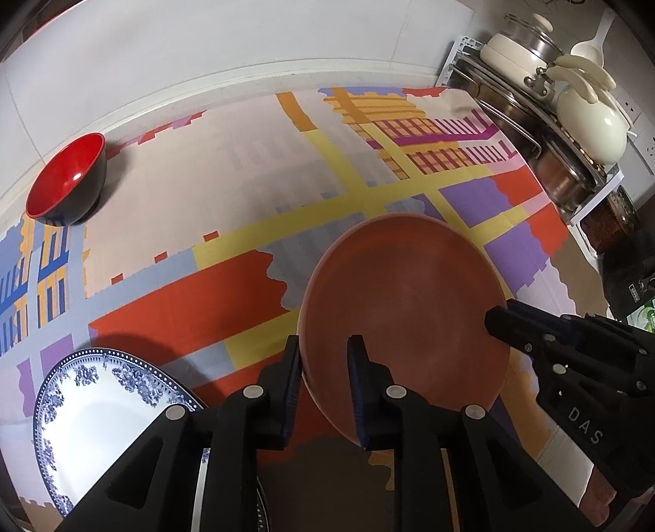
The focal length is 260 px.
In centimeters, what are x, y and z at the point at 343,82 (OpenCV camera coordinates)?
(2.7, -30.1, 34.8)

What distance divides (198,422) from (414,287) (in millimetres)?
138

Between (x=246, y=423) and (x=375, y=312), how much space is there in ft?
0.346

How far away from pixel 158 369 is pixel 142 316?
2.36 inches

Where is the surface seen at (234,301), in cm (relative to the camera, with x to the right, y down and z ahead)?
(-7.0, 2.6, 18.6)

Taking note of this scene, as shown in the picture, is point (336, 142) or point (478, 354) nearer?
point (478, 354)

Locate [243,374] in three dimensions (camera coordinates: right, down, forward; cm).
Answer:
(-5.8, 7.5, 16.2)

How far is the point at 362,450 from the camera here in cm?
14.8

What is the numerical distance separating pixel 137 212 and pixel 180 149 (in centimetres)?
9.4

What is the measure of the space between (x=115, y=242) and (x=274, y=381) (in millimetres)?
225

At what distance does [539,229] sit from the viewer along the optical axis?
0.295 metres

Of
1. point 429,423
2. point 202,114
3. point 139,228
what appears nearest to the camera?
point 429,423

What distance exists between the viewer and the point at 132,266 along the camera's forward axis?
0.603 feet

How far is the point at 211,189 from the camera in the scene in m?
0.232

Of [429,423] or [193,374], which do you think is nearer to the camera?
[429,423]

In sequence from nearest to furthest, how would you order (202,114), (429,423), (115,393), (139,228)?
(429,423) < (115,393) < (139,228) < (202,114)

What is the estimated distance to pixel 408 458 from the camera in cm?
4.7

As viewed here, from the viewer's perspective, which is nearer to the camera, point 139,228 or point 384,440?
point 384,440

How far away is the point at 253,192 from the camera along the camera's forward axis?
0.236 metres

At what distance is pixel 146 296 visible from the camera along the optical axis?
175 mm

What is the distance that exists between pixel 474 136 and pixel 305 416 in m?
0.500

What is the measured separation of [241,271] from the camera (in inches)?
7.80

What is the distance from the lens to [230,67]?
25.7 cm
